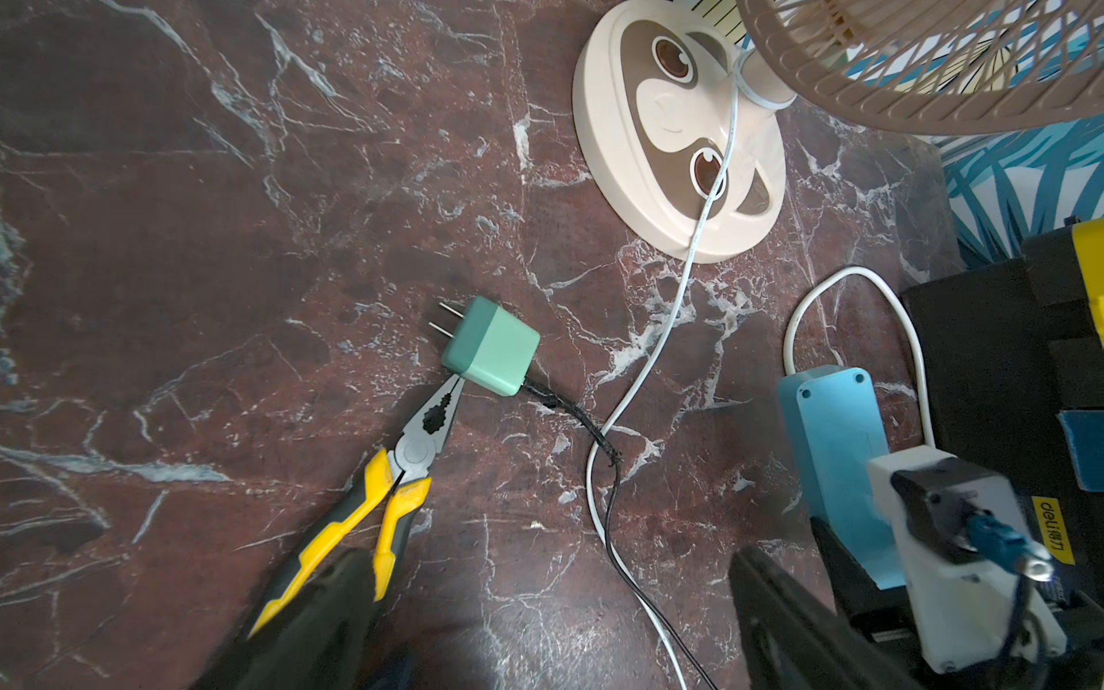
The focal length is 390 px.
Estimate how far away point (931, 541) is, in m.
0.172
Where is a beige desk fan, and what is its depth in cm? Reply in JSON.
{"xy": [903, 65], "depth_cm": 17.6}
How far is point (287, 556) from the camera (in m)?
0.190
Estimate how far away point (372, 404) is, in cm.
21.5
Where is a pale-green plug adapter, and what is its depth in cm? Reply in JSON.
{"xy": [492, 346], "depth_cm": 22.0}
